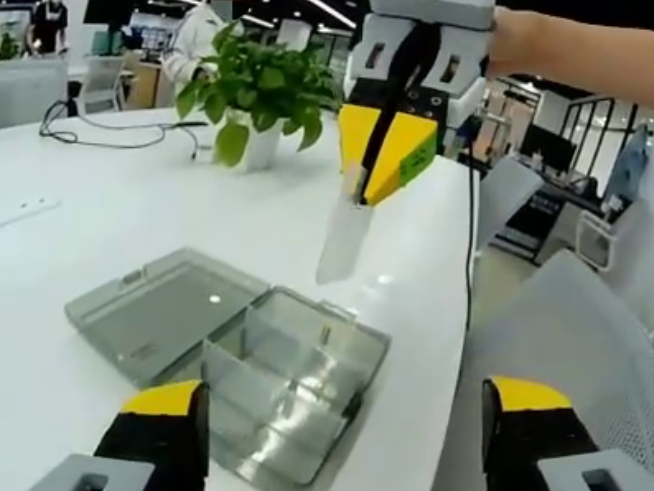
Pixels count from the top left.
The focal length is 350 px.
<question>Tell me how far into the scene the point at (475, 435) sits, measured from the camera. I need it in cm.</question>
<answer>approximately 25.5 centimetres</answer>
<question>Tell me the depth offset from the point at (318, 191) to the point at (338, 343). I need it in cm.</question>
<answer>approximately -40.9 centimetres</answer>
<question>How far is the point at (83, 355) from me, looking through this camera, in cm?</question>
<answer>approximately 22.5 centimetres</answer>
